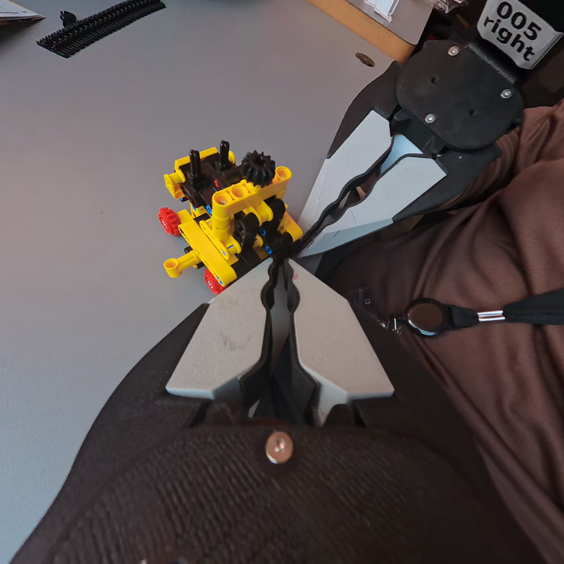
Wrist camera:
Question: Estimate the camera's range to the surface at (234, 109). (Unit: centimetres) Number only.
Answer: 22.7

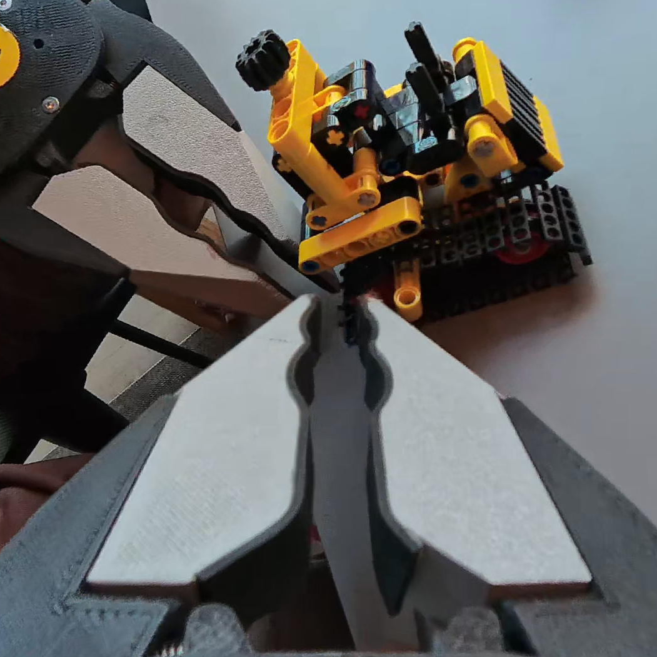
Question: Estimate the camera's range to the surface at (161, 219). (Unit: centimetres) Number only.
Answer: 17.4

